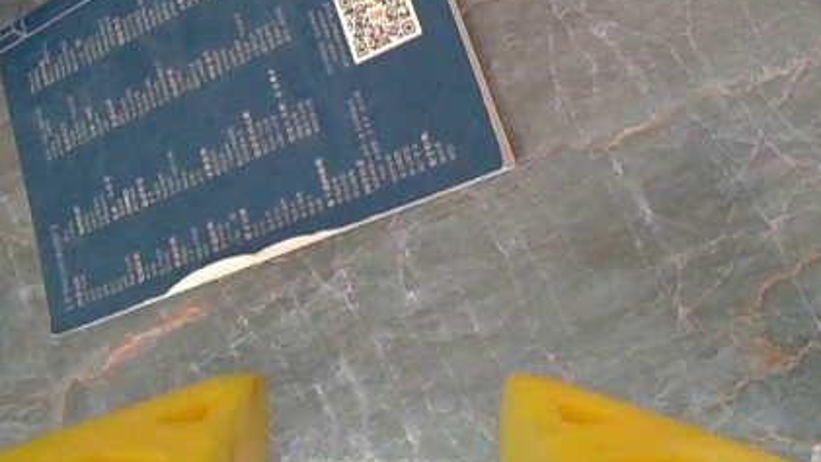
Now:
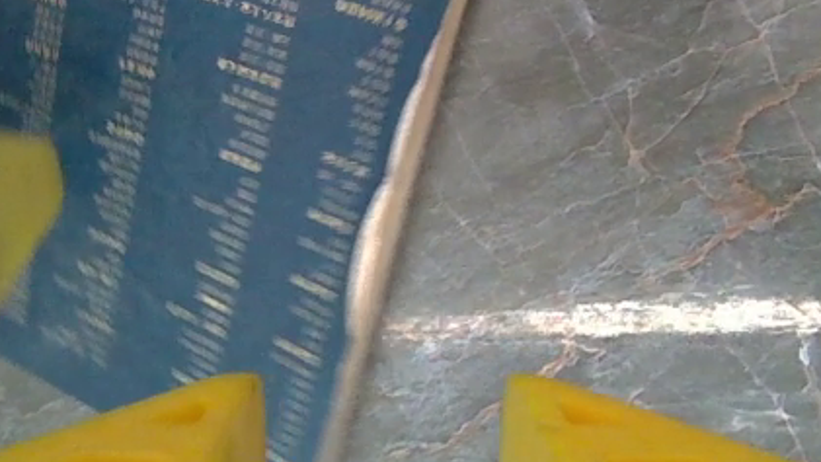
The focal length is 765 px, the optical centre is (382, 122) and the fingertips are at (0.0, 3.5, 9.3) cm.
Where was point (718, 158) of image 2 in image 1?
[745, 317]
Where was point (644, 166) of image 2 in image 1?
[689, 320]
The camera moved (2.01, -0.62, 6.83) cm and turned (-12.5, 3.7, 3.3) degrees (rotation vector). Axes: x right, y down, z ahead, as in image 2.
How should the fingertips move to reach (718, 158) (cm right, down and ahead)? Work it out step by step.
In image 1: (745, 317)
Lens distortion: small, but the point shifts too little to triangulate reliably
Estimated depth ~ 15.5 cm
Right of the camera = (x - centre x) * depth / focal length = (718 - 382) * 15.5 / 765 = 6.8 cm
Down from the camera = (y - centre y) * depth / focal length = (158 - 122) * 15.5 / 765 = 0.7 cm
Offset = (right, down, depth) - fingertips = (6.8, 0.7, 15.5) - (0.0, 3.5, 9.3) = (6.8, -2.8, 6.2) cm
If I closed now, would that point be between the fingertips? no
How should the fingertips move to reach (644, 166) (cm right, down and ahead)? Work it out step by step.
In image 1: (689, 320)
Lens distortion: small
Without the rotation = (689, 320) rotated by (12.5, -3.7, -3.3) degrees = (631, 131)
Disparity in y = 131 - 166 = -35 px
Pixels from centre = 131 - 122 = 9 px
Depth = (focal length * move down - pixels from centre * move ahead) / disparity = (765 * (-0.62) - 9 * 6.83) / (-35) = (-474.3 - 61.47) / (-35) = -535.77 / (-35) = 15.3 cm
Right of the camera = (x - centre x) * depth / focal length = (644 - 382) * 15.3 / 765 = 5.2 cm
Down from the camera = (y - centre y) * depth / focal length = (166 - 122) * 15.3 / 765 = 0.9 cm
Offset = (right, down, depth) - fingertips = (5.2, 0.9, 15.3) - (0.0, 3.5, 9.3) = (5.2, -2.6, 6.0) cm
If I closed now, would that point be between the fingertips? no
